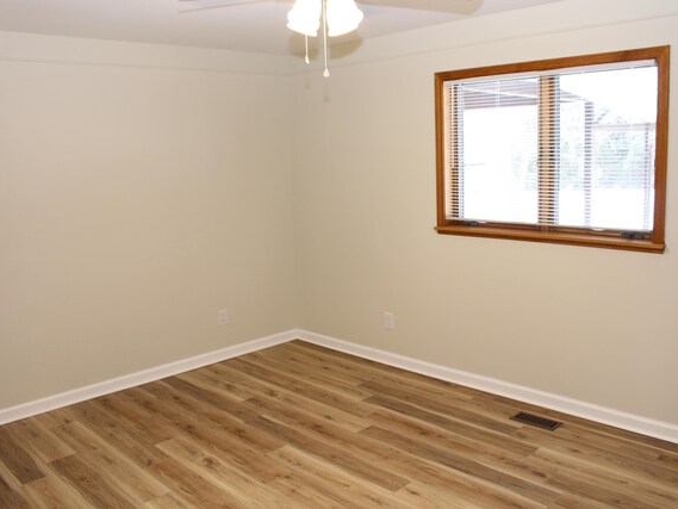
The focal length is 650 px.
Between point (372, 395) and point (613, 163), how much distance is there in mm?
1999

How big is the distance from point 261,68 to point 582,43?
95.9 inches

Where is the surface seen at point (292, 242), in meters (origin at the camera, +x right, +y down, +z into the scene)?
(-0.38, -0.10, 5.37)

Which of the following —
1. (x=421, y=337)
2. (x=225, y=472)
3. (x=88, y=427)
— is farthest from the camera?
(x=421, y=337)

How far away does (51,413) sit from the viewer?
404 centimetres

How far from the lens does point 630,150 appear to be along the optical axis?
11.2 ft

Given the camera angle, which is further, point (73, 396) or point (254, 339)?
point (254, 339)

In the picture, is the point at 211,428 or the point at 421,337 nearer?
the point at 211,428

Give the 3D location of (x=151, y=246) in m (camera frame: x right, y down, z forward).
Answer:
(-1.29, -0.06, 4.50)

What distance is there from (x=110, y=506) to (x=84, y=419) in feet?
3.58

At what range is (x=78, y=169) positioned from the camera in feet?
13.5

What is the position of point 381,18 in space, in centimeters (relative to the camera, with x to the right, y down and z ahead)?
(25, -139, 383)

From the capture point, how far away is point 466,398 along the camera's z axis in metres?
4.05

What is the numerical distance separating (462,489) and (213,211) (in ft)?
9.01

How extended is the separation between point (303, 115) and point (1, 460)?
313cm

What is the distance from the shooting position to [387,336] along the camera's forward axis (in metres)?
4.76

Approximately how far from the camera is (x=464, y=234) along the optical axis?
4.17 meters

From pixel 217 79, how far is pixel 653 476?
3718 mm

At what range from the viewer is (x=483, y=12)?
3.76m

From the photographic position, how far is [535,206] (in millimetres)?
3863

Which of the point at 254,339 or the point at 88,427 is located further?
the point at 254,339

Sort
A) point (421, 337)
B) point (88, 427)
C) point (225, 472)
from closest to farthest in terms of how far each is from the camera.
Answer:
point (225, 472) < point (88, 427) < point (421, 337)

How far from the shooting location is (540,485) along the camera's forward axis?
2992 mm
